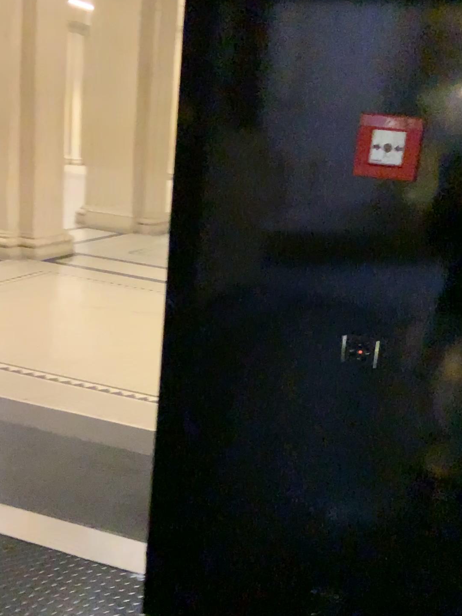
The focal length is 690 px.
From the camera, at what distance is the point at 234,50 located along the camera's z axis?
5.12 feet

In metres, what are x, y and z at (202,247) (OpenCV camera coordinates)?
(-0.07, -0.15, 1.69)

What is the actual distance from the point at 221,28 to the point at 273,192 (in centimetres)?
38

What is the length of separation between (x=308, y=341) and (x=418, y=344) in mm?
259

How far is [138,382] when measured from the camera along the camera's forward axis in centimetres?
388

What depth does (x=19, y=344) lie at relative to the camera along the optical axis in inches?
171

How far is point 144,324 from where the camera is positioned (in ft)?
16.0

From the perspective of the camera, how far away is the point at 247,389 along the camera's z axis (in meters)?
1.73

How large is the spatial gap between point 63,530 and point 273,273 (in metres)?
1.37

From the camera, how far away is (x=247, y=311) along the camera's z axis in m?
1.69

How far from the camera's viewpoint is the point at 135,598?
2162 mm

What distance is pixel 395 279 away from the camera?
1.54 m

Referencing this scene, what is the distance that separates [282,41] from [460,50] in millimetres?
382

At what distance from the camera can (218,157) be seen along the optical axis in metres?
1.63

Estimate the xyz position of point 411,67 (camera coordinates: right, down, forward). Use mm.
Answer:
(382, -510, 1441)

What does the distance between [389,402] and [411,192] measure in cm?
49

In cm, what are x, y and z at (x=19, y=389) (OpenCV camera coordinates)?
(-113, 43, 371)

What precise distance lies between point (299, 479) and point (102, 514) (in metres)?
1.12
